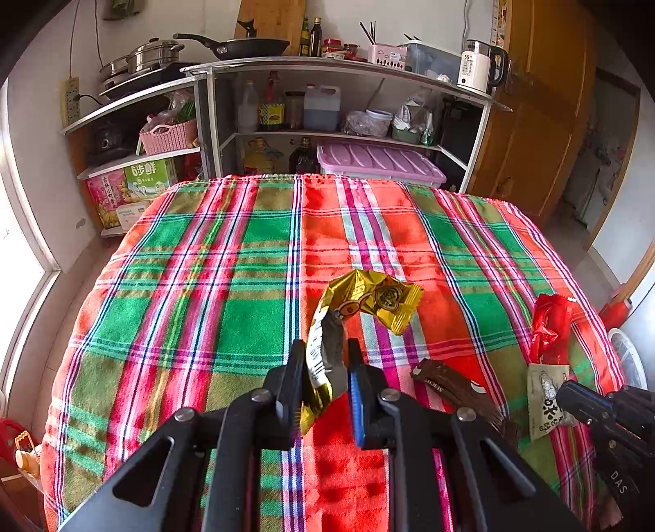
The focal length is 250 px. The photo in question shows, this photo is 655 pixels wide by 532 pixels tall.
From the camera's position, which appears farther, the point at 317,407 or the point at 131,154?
the point at 131,154

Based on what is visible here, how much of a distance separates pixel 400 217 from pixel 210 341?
0.214 m

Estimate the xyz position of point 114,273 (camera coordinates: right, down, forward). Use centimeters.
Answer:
(-19.4, -0.8, 17.4)

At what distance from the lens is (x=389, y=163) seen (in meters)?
0.916

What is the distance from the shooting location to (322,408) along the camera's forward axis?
8.9cm

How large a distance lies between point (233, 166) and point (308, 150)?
0.363 m

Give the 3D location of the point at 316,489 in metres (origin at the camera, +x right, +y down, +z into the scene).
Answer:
(-0.004, 0.100, 0.091)

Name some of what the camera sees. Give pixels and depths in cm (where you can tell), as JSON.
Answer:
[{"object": "plaid tablecloth", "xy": [204, 286], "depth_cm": 17.6}, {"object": "gold wrapper", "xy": [368, 300], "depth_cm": 13.4}, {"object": "kettle", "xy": [479, 68]}, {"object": "pink lidded box", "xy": [377, 162], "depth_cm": 92.0}, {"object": "brown sachet", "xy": [455, 387], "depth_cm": 12.0}]

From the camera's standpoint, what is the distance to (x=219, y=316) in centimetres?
15.9

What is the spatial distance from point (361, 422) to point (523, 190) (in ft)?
5.000

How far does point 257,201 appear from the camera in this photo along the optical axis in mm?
261

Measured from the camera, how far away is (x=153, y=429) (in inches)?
3.88

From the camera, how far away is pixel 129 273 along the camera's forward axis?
0.177m

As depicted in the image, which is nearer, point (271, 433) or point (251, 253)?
point (271, 433)

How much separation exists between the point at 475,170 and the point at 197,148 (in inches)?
46.36

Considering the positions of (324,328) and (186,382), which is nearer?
(324,328)

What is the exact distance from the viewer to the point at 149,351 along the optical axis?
0.132 metres

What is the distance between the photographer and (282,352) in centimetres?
14.6
